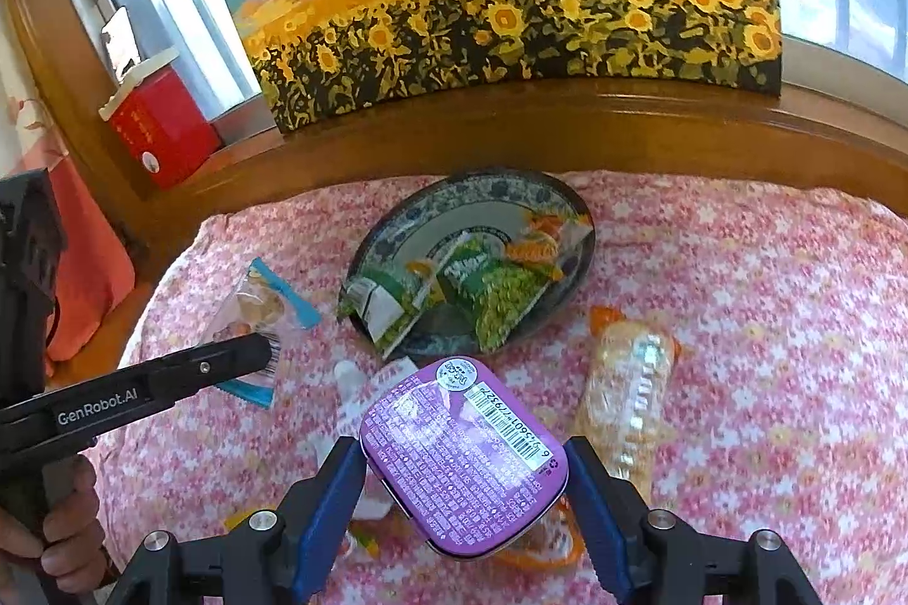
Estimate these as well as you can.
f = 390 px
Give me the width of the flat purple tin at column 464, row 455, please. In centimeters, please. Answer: 4.6 cm.
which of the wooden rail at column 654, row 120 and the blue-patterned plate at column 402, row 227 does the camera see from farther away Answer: The blue-patterned plate.
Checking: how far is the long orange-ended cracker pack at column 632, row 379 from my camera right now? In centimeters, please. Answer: 16.5 cm.
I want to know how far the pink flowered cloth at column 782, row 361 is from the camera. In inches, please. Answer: 6.4 in.
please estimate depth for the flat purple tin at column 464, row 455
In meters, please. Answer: 0.105 m.
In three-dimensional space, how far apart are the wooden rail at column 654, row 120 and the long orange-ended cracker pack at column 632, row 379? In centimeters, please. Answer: 18.8 cm.
